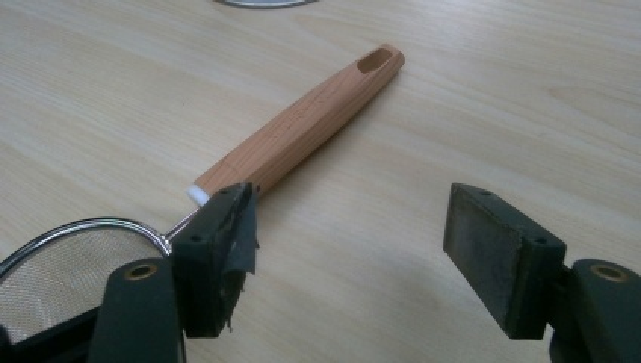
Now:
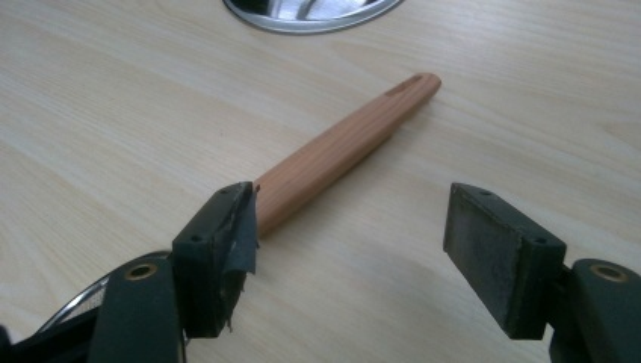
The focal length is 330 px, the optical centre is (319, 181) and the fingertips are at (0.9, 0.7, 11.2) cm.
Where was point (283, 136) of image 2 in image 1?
[247, 106]
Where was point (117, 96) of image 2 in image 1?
[75, 68]
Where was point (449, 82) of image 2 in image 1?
[408, 52]
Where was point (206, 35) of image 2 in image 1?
[169, 9]
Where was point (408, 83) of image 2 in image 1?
[378, 60]
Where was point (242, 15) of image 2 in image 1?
out of view
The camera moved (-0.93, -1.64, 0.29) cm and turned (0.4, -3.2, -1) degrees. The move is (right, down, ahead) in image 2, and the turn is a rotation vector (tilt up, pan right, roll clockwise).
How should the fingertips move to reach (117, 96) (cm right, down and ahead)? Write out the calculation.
Same point in image 1: (75, 68)
Lens distortion: small
Without the rotation = (75, 68) rotated by (-0.4, 3.2, 1) degrees = (105, 71)
Disparity in y = 71 - 96 = -25 px
Pixels from centre = 71 - 181 = -110 px
Depth = (focal length · move down - pixels from centre · move ahead) / disparity = (330 · (-1.64) - (-110) · 0.29) / (-25) = (-541.2 - (-31.9)) / (-25) = -509.3 / (-25) = 20.4 cm
Right of the camera ≈ -12.7 cm
Down from the camera ≈ -5.3 cm
Offset = (right, down, depth) - fingertips = (-12.7, -5.3, 20.4) - (0.9, 0.7, 11.2) = (-13.6, -6.0, 9.2) cm
Is that point where the fingertips would close? no
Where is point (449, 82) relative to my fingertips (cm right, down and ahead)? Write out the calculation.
Same point in image 1: (408, 52)
Lens distortion: small
Without the rotation = (408, 52) rotated by (-0.4, 3.2, 1) degrees = (430, 54)
Disparity in y = 54 - 82 = -28 px
Pixels from centre = 54 - 181 = -127 px
Depth = (focal length · move down - pixels from centre · move ahead) / disparity = (330 · (-1.64) - (-127) · 0.29) / (-28) = (-541.2 - (-36.83)) / (-28) = -504.37 / (-28) = 18.0 cm
Right of the camera = (x - centre x) · depth / focal length = (449 - 319) · 18.0 / 330 = 7.1 cm
Down from the camera = (y - centre y) · depth / focal length = (82 - 181) · 18.0 / 330 = -5.4 cm
Offset = (right, down, depth) - fingertips = (7.1, -5.4, 18.0) - (0.9, 0.7, 11.2) = (6.2, -6.1, 6.8) cm
Is that point where the fingertips would close? no
